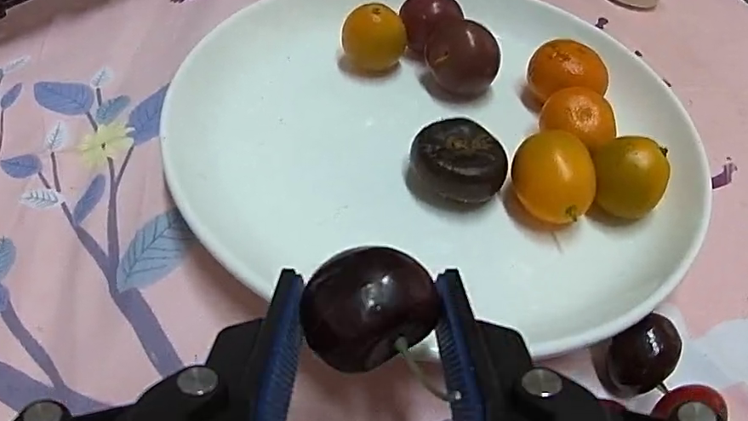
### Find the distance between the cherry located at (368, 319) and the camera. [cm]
It's about 10.2 centimetres away.

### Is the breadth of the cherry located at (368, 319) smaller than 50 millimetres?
yep

